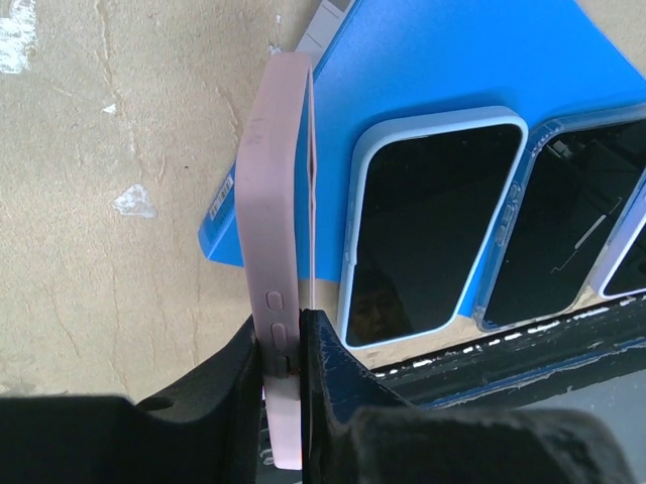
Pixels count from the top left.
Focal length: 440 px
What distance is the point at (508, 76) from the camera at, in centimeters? 18 cm
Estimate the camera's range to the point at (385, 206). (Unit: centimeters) 19 cm
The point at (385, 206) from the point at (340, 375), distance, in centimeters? 11 cm
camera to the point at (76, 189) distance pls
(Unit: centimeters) 17 cm
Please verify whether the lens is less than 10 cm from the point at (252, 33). no
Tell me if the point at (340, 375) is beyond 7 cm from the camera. yes
